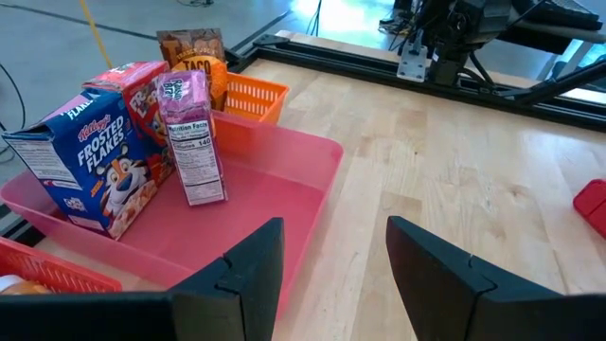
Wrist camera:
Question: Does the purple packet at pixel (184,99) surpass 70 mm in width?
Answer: no

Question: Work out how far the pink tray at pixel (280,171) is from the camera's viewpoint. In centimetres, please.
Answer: 37.5 cm

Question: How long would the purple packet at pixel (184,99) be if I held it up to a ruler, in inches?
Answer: 5.0 in

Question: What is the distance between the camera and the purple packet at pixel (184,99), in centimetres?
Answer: 25.6 cm

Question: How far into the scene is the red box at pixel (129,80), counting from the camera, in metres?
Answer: 0.274 m

